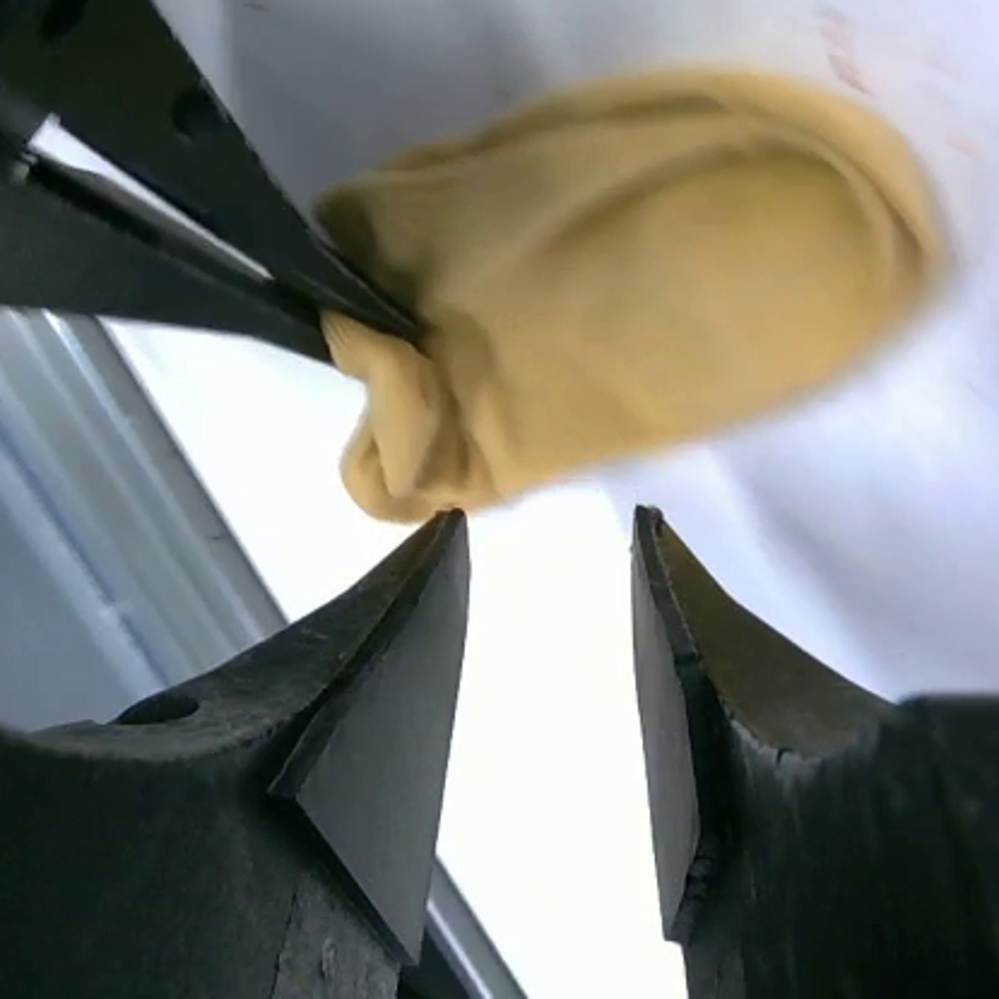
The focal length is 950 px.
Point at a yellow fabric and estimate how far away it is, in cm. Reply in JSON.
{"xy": [643, 263], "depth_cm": 17.1}
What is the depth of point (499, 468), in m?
0.200
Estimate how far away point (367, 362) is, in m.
0.186
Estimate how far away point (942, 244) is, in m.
0.155
